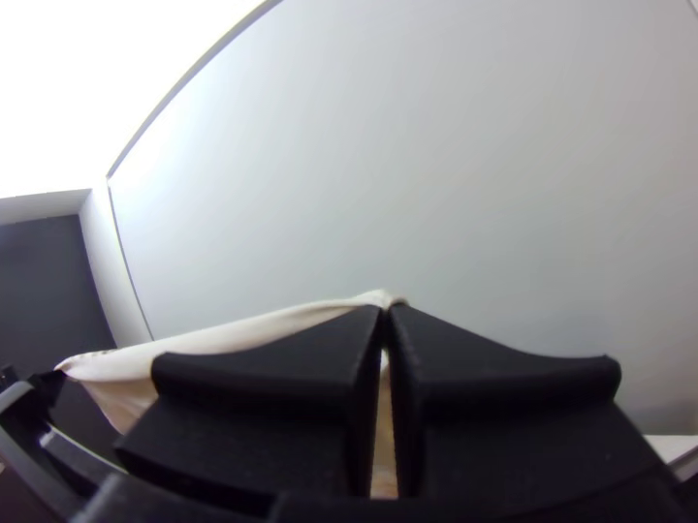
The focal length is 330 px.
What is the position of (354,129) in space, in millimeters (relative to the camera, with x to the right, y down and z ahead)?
(6, -238, 570)

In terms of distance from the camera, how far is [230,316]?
810mm

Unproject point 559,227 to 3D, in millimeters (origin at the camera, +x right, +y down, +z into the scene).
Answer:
(347, -50, 470)

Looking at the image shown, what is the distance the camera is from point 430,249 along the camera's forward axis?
566mm

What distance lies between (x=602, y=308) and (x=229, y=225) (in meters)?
0.799

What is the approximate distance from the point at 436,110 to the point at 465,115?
51 mm

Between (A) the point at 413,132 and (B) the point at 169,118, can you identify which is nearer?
(A) the point at 413,132

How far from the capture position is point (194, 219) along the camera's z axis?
2.601 ft

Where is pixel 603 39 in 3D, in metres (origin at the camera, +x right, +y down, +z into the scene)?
(0.431, -0.374, 0.346)

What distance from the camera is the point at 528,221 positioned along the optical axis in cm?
48.9

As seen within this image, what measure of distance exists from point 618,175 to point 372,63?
48.4 cm

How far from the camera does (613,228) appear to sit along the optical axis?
1.415 feet

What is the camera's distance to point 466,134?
495 millimetres

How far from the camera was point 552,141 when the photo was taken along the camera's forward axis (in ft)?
1.448

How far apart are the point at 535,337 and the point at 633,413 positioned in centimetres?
33.7

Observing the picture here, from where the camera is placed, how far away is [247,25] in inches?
24.21

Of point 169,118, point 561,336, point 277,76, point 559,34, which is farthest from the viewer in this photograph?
point 169,118

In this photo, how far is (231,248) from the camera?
75.6cm

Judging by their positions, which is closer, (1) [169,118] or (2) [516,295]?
(2) [516,295]

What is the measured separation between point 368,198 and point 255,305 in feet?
1.248

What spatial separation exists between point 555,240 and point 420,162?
10.58 inches

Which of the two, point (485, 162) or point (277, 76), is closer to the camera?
point (485, 162)

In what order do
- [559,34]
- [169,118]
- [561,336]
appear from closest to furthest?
[559,34] < [561,336] < [169,118]
